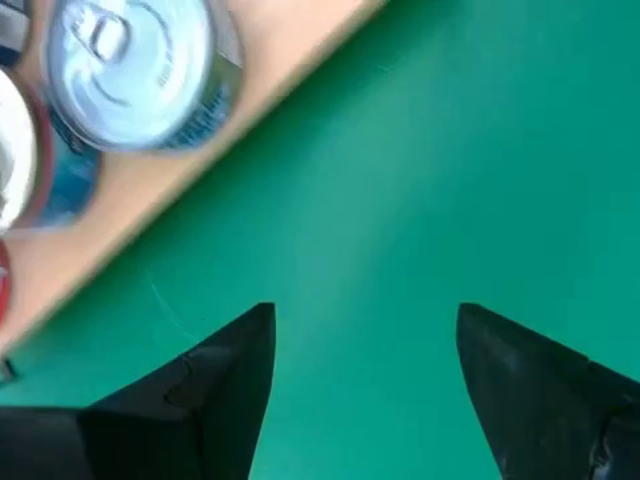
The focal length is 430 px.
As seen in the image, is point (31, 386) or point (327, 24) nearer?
point (327, 24)

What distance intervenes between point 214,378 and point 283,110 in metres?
0.202

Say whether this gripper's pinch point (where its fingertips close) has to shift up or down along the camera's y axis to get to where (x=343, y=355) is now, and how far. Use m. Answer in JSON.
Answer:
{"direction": "down", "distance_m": 0.046}

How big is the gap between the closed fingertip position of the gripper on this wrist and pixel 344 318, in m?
0.135

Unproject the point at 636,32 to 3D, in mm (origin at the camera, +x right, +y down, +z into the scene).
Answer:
(142, -93, 194)

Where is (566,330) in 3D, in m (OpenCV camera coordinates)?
(0.121, 0.044, 0.211)

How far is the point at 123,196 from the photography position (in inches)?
8.95

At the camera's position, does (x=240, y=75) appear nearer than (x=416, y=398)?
Yes

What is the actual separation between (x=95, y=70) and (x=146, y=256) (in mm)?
126

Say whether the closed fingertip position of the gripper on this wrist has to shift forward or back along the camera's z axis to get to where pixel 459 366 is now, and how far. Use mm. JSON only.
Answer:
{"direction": "back", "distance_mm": 23}

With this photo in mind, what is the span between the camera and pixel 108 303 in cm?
29.1

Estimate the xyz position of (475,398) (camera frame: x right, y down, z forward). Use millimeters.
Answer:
(29, 29, 80)

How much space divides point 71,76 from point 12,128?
35 millimetres

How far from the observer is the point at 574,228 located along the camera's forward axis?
20.6cm

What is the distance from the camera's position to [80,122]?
0.631ft

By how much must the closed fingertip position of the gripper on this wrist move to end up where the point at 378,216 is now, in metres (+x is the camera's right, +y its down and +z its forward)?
(0.022, -0.033, 0.124)

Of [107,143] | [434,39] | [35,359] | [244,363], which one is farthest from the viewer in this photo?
[35,359]

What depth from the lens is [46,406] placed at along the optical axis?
0.316 metres

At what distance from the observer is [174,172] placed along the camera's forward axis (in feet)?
0.719

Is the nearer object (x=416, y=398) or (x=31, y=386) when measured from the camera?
(x=416, y=398)

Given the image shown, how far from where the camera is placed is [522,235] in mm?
214

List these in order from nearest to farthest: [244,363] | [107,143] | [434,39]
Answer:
[244,363], [107,143], [434,39]

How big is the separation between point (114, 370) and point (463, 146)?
26.5cm

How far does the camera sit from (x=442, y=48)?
0.217 m

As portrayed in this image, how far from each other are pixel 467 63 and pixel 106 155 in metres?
0.191

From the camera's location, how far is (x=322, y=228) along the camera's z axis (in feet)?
0.799

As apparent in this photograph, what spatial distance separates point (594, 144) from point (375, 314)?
13.5cm
